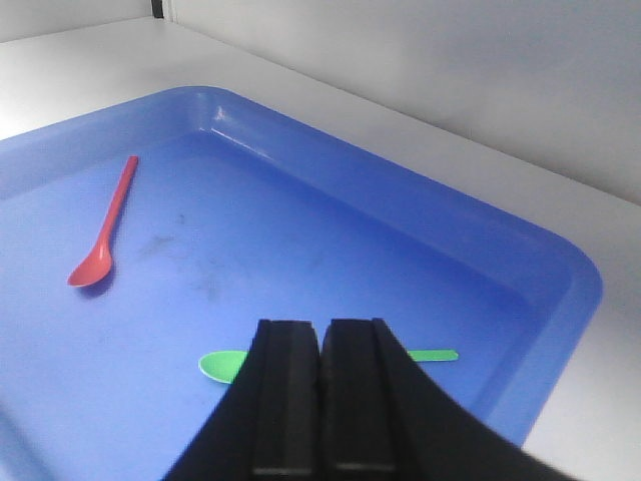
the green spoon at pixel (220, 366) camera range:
0.217 metres
